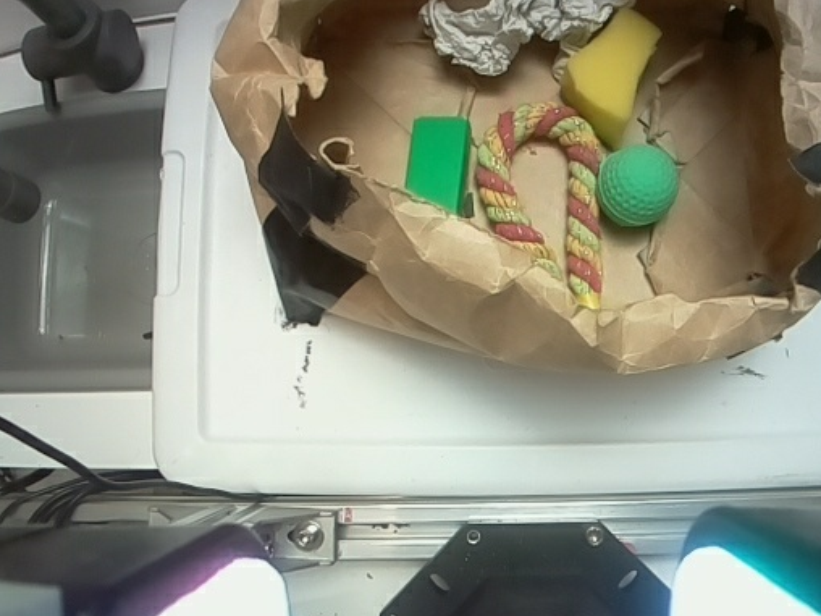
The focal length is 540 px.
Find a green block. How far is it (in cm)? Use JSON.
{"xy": [438, 160], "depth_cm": 27.4}
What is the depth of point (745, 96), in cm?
28.6
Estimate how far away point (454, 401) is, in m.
0.281
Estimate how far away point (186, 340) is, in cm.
29.0
